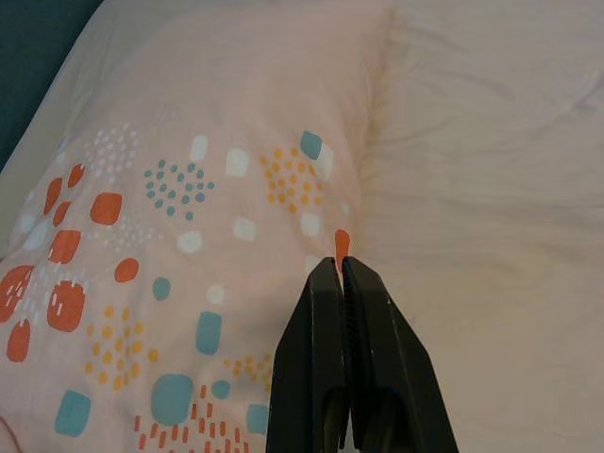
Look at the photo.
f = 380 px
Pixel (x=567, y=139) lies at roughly 38 cm from the camera.
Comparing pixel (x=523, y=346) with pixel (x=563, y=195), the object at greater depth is pixel (x=563, y=195).
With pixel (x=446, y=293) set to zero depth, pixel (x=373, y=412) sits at -27 cm.
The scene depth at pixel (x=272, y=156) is 31 cm.
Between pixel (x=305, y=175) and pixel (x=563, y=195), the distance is 24 cm.
